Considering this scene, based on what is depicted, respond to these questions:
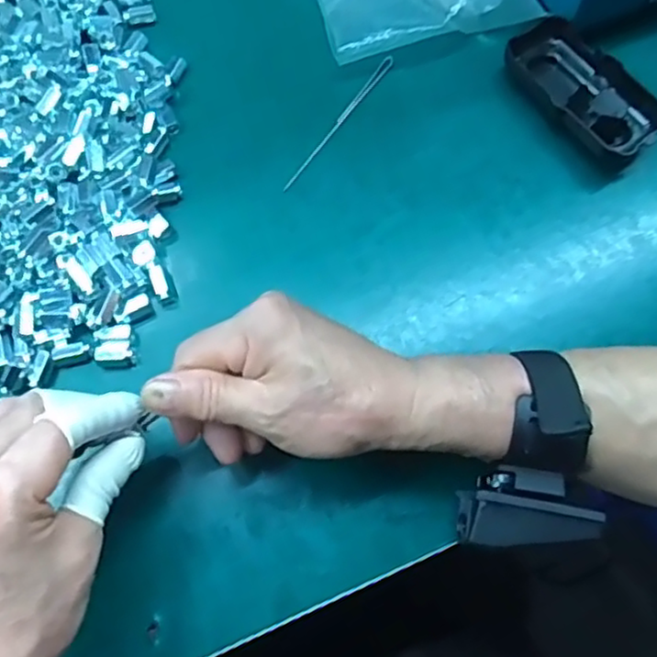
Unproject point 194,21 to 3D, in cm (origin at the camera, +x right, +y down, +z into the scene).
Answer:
(-9.8, -22.4, 47.7)

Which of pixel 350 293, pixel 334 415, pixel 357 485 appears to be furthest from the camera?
pixel 350 293

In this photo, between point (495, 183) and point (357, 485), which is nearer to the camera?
point (357, 485)

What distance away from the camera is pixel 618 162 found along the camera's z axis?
0.416 metres

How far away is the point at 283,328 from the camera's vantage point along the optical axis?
0.308 metres

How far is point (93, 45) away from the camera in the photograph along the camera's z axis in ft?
1.460

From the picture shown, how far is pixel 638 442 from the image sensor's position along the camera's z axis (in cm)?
31.1

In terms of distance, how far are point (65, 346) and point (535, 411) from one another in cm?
26.4

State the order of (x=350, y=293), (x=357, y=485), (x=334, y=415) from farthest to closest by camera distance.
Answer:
1. (x=350, y=293)
2. (x=357, y=485)
3. (x=334, y=415)

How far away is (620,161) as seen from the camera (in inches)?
16.29

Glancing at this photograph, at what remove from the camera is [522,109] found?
43.5 cm

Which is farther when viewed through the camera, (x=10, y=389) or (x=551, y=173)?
(x=551, y=173)

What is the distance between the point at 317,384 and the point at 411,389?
0.045 m

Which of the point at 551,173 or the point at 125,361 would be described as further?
the point at 551,173

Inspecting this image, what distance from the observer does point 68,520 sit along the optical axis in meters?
0.292

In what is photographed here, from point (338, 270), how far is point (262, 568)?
0.177 meters

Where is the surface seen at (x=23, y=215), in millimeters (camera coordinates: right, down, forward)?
(-181, -67, 394)

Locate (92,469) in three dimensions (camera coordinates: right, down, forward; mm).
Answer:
(-110, 65, 312)

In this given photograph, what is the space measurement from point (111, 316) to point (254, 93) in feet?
0.604

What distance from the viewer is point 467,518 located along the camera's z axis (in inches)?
13.10

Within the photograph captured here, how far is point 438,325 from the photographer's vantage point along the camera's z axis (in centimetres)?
39.8

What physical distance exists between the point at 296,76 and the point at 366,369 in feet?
0.808

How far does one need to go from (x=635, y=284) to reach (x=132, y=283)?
0.305 meters
